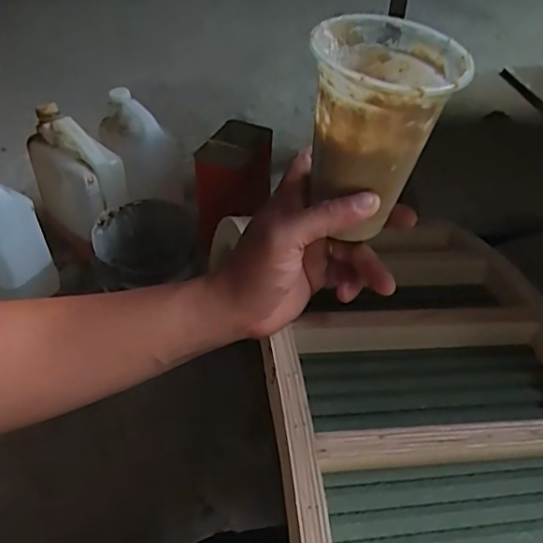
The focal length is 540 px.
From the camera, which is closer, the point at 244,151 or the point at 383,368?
the point at 383,368

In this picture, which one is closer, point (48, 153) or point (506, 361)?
point (506, 361)

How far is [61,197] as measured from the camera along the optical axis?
1069 mm

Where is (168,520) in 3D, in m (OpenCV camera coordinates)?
(-0.154, 0.372, 0.811)

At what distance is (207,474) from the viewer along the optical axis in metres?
0.83

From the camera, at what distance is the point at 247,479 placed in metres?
0.83

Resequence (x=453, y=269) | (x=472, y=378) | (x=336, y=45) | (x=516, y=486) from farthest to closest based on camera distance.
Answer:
1. (x=453, y=269)
2. (x=472, y=378)
3. (x=516, y=486)
4. (x=336, y=45)

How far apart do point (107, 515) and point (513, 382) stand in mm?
639

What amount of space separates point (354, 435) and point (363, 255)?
0.12 meters

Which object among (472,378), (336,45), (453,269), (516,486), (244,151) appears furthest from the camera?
(244,151)

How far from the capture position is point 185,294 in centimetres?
35.0

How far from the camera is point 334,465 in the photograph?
34.9cm

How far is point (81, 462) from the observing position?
32.11 inches

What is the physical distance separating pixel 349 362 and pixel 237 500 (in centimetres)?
50.6

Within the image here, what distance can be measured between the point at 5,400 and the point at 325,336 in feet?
0.73

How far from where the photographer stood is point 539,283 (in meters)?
0.94

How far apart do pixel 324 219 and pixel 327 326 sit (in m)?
0.10

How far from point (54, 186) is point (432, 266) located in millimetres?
799

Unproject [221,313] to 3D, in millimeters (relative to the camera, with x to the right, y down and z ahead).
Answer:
(-32, 27, 354)

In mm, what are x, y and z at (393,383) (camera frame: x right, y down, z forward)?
(93, 85, 410)

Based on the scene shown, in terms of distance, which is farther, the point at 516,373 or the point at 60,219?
the point at 60,219

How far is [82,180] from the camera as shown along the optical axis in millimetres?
1005

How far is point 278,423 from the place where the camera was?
0.35 m
